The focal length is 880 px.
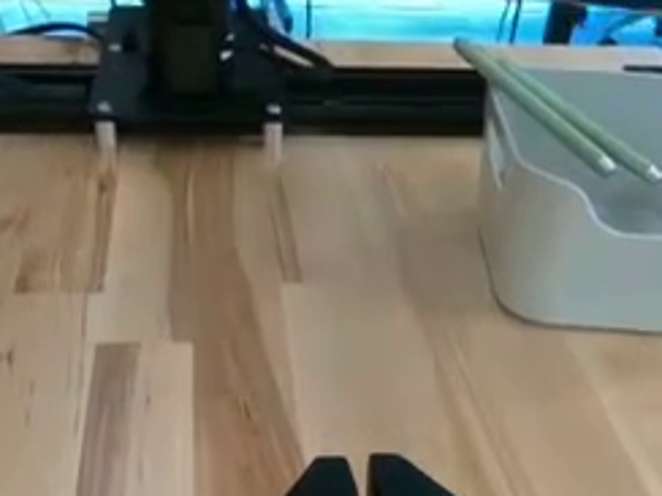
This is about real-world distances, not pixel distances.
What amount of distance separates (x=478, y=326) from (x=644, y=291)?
7.7 centimetres

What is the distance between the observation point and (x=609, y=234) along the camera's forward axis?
0.40 meters

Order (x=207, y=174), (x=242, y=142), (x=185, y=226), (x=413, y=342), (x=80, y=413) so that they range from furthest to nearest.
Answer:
(x=242, y=142) > (x=207, y=174) > (x=185, y=226) > (x=413, y=342) > (x=80, y=413)

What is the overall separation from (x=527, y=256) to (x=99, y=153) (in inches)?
11.07

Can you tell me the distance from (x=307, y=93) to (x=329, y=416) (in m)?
0.32

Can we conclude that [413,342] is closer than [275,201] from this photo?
Yes

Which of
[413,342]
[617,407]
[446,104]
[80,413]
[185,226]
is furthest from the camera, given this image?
[446,104]

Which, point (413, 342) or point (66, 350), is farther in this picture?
point (413, 342)

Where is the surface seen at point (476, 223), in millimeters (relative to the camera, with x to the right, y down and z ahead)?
(82, -13, 516)

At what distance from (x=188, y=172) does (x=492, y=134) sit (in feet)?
0.62

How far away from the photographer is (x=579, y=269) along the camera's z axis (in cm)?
41.3

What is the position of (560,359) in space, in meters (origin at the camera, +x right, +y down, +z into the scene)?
(0.106, 0.052, 0.414)

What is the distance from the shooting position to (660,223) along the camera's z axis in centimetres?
52.1

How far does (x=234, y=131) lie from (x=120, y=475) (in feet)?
1.00

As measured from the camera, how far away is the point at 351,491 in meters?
0.09

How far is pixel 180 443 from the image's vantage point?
0.34 metres

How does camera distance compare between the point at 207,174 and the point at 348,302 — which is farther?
the point at 207,174

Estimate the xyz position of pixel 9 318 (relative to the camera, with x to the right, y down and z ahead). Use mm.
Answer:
(-152, 33, 405)

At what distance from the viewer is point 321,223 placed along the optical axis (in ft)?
1.65

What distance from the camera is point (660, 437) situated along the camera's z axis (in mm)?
374

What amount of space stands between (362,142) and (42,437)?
0.32 m

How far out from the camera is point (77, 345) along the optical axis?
0.39 m

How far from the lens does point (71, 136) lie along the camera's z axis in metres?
0.57
